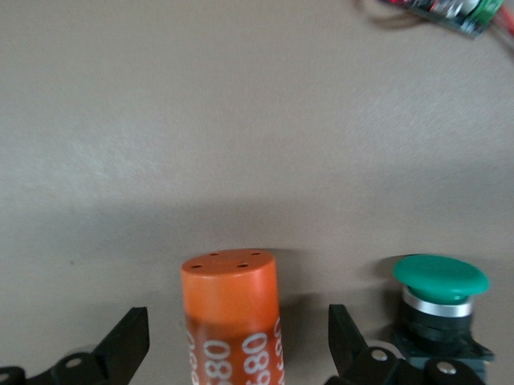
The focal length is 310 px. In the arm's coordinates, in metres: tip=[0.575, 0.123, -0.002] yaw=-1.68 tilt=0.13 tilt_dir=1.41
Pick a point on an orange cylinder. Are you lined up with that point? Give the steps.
Orange cylinder: pixel (230, 305)
Where the gripper would land: (240, 313)
Error right in the picture: about 0.004 m
Error up in the picture: about 0.021 m
Picture right, in the arm's axes = (cos(yaw), sin(yaw)) = (cos(-1.68), sin(-1.68)) = (-0.109, -0.994)
Picture up, in the arm's axes = (-sin(yaw), cos(yaw)) = (0.994, -0.109)
Move = error right * picture right + error up * picture up = 0.004 * (-0.109, -0.994) + 0.021 * (0.994, -0.109) = (0.020, -0.006) m
New position = tip + move = (0.575, 0.123) + (0.020, -0.006) = (0.595, 0.117) m
Distance to move = sqrt(0.020^2 + (-0.006)^2) = 0.021 m
Lined up (within 0.02 m)? 0.021 >= 0.02, so no
